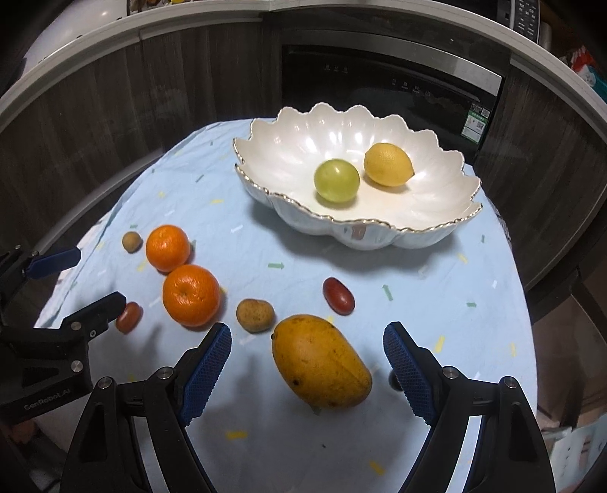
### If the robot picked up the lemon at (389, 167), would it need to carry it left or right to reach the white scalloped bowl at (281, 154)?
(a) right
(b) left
b

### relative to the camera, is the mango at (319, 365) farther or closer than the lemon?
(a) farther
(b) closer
b

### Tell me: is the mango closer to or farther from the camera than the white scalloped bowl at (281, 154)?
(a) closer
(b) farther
a

